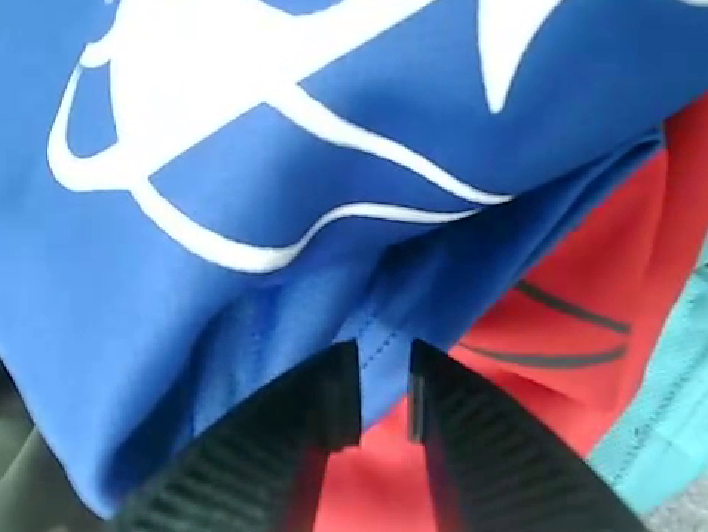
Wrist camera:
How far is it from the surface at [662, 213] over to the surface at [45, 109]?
About 11.4cm.
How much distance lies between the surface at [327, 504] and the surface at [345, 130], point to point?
Roughly 10.7cm.
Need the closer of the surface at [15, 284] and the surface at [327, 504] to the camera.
The surface at [15, 284] sits closer.
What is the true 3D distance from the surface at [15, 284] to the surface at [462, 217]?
Estimated: 7.3cm.
